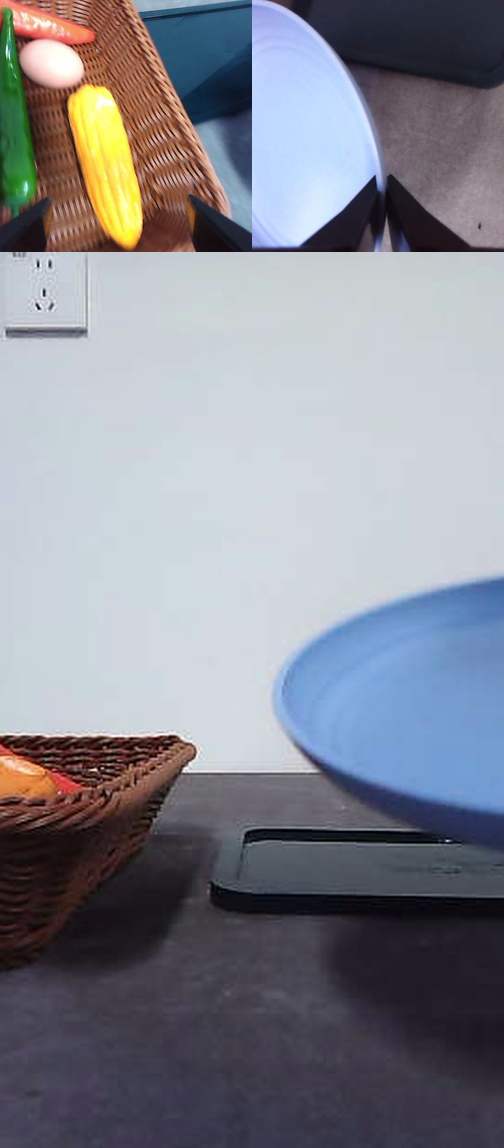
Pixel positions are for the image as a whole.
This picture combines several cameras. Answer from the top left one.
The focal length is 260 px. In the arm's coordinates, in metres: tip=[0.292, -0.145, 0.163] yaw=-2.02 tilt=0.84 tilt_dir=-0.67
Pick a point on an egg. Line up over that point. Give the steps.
Egg: pixel (51, 63)
Going straight down, the gripper lands at: (87, 234)
Error right in the image ≈ -0.046 m
Error up in the image ≈ 0.142 m
Image right, in the arm's axes = (cos(yaw), sin(yaw)) = (cos(-2.02), sin(-2.02)) = (-0.434, -0.901)
Image up, in the arm's axes = (-sin(yaw), cos(yaw)) = (0.901, -0.434)
Move = error right × image right + error up × image up = -0.046 × (-0.434, -0.901) + 0.142 × (0.901, -0.434) = (0.148, -0.020) m
Target = tip + move = (0.292, -0.145) + (0.148, -0.020) = (0.440, -0.165) m
Length of the move = √(0.148² + (-0.020)²) = 0.149 m
Lined up already (within 0.02 m)? 0.149 ≥ 0.02, so no
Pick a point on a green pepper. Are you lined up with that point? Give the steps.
Green pepper: pixel (12, 128)
Going straight down, the gripper lands at: (87, 234)
Error right in the image ≈ -0.070 m
Error up in the image ≈ 0.079 m
Image right, in the arm's axes = (cos(yaw), sin(yaw)) = (cos(-2.02), sin(-2.02)) = (-0.434, -0.901)
Image up, in the arm's axes = (-sin(yaw), cos(yaw)) = (0.901, -0.434)
Move = error right × image right + error up × image up = -0.070 × (-0.434, -0.901) + 0.079 × (0.901, -0.434) = (0.102, 0.029) m
Target = tip + move = (0.292, -0.145) + (0.102, 0.029) = (0.394, -0.116) m
Length of the move = √(0.102² + 0.029²) = 0.106 m
Lined up (within 0.02 m)? 0.106 ≥ 0.02, so no
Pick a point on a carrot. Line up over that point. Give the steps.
Carrot: pixel (40, 23)
Going straight down, the gripper lands at: (87, 234)
Error right in the image ≈ -0.061 m
Error up in the image ≈ 0.184 m
Image right, in the arm's axes = (cos(yaw), sin(yaw)) = (cos(-2.02), sin(-2.02)) = (-0.434, -0.901)
Image up, in the arm's axes = (-sin(yaw), cos(yaw)) = (0.901, -0.434)
Move = error right × image right + error up × image up = -0.061 × (-0.434, -0.901) + 0.184 × (0.901, -0.434) = (0.192, -0.025) m
Target = tip + move = (0.292, -0.145) + (0.192, -0.025) = (0.484, -0.170) m
Length of the move = √(0.192² + (-0.025)²) = 0.194 m
Lined up already (within 0.02 m)? 0.194 ≥ 0.02, so no
